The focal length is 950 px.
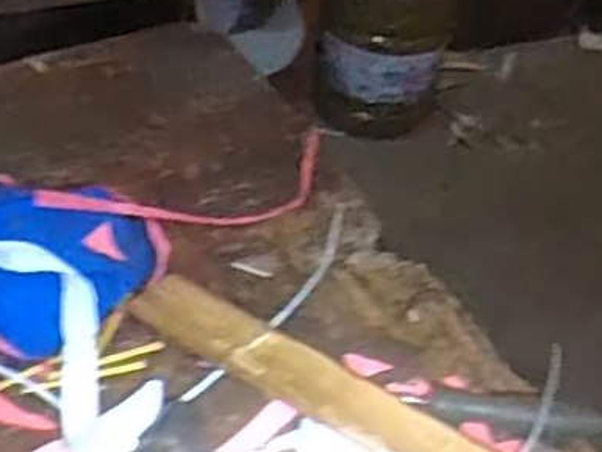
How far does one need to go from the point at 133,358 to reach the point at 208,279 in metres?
0.09

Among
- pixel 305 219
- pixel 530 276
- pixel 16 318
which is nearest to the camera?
pixel 16 318

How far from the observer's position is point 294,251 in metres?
0.69

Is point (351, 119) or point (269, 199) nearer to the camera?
point (269, 199)

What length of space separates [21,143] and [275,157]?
0.657 ft

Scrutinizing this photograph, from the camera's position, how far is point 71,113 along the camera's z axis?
30.35 inches

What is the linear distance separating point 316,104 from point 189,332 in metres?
1.19

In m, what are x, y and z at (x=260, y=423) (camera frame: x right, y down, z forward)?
(-0.024, 0.116, 0.564)

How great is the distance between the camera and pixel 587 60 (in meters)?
2.15

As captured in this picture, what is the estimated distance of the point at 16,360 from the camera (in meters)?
0.58

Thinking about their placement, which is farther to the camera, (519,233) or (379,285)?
(519,233)

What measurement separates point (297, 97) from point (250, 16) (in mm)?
195

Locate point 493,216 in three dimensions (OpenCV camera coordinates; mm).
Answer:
(387, -19, 1923)

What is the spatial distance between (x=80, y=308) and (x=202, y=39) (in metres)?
0.37

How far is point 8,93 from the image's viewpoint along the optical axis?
0.78 metres

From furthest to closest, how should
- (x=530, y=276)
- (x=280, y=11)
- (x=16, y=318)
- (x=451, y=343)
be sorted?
(x=530, y=276), (x=280, y=11), (x=451, y=343), (x=16, y=318)

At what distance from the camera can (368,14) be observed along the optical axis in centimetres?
168.9

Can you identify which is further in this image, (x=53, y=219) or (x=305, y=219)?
(x=305, y=219)

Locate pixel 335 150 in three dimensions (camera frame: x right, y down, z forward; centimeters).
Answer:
(6.4, -14.1, 178.9)

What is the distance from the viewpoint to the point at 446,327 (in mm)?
650

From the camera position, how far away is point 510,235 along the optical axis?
1.90 meters

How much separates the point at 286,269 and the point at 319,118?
1123 mm

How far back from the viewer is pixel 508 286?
1.92 m
